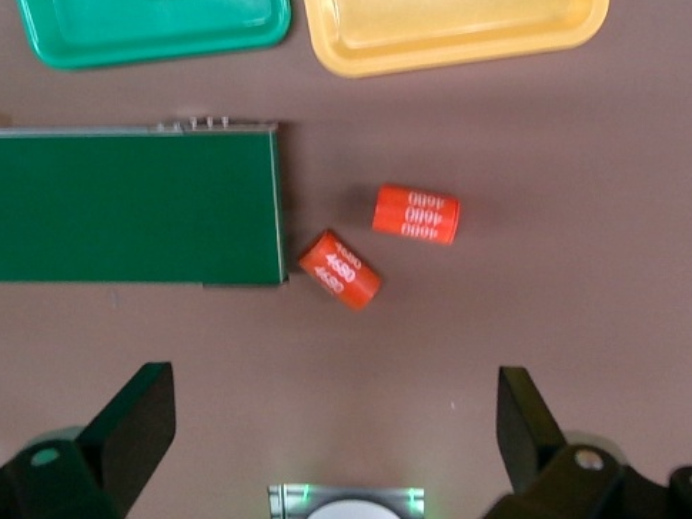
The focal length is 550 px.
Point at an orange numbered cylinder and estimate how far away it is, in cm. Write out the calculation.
Position in the image: (327, 261)
Endpoints: (311, 246), (371, 298)
Apparent size = √((371 - 311)² + (298 - 246)²) = 79 px
Actual size ≈ 8.3 cm
Distance from the camera = focal length · actual size / apparent size = 550 · 8.3 / 79 = 57.8 cm
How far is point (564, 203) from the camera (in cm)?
56.7
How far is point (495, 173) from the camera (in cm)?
56.2
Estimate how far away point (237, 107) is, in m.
0.554
